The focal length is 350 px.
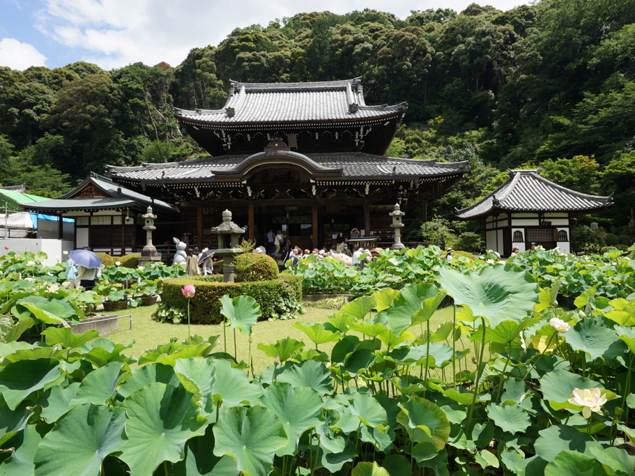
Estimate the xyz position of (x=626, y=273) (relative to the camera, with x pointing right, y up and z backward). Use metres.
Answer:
(3.60, -0.41, -4.13)

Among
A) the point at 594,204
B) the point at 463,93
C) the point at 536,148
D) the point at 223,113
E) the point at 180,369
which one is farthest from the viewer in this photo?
the point at 463,93

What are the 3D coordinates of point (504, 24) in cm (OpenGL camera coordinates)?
(1896, 2165, -3597)

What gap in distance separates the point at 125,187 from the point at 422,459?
756 inches

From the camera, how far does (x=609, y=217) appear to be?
62.5 feet

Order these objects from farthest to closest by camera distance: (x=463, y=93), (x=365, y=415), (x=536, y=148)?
(x=463, y=93) > (x=536, y=148) > (x=365, y=415)

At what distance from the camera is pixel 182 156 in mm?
32056

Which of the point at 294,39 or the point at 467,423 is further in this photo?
the point at 294,39

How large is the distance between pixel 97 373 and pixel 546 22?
131 feet

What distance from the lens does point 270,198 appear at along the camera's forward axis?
1430 cm

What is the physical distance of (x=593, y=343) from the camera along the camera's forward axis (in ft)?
4.82

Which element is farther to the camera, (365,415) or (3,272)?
(3,272)

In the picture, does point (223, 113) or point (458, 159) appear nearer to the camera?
point (223, 113)

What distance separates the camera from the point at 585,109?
21176mm

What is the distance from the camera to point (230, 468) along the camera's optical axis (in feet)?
3.03

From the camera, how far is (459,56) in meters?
34.3

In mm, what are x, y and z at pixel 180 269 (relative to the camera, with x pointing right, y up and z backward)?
(-3369, -770, -8661)

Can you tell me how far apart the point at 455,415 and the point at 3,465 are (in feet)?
4.52

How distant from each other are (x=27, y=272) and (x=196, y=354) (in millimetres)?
7325

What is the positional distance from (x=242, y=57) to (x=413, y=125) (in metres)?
19.5

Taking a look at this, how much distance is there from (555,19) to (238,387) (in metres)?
36.5

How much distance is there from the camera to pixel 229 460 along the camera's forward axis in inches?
37.0

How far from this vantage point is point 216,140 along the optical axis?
682 inches
